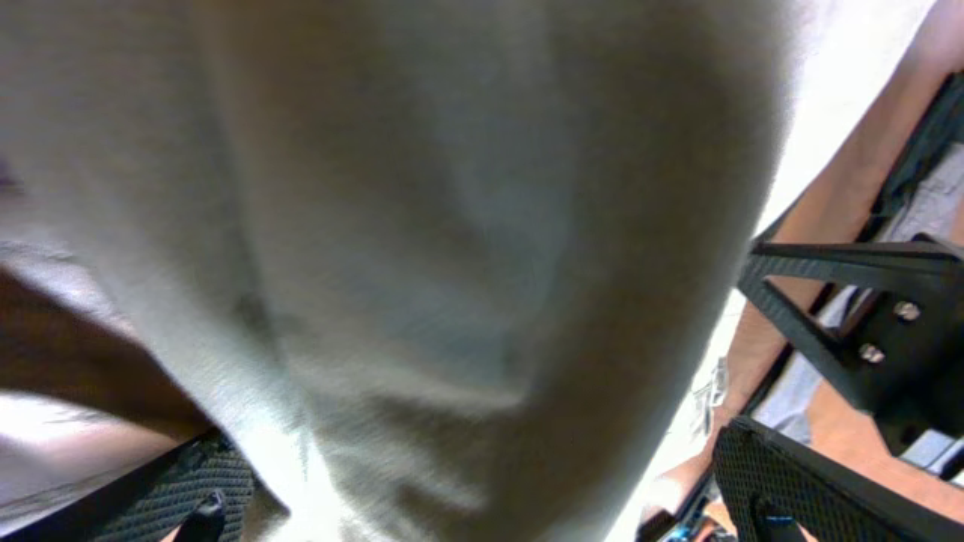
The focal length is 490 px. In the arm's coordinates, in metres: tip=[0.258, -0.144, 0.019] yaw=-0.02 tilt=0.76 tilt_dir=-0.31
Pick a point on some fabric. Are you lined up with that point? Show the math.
Fabric: pixel (430, 137)
Spot straight below the gripper: (393, 358)
Gap right in the image: about 0.013 m
Gap up in the image: about 0.049 m
Image right, in the arm's axes = (cos(yaw), sin(yaw)) = (cos(-0.02), sin(-0.02)) = (1.000, -0.020)
Image up, in the arm's axes = (-sin(yaw), cos(yaw)) = (0.020, 1.000)
Move = gap right * image right + gap up * image up = 0.013 * (1.000, -0.020) + 0.049 * (0.020, 1.000) = (0.014, 0.049) m
Target = tip + move = (0.258, -0.144) + (0.014, 0.049) = (0.272, -0.095) m
Length of the move = sqrt(0.014^2 + 0.049^2) = 0.051 m
Lined up (within 0.02 m)? 0.051 >= 0.02, so no
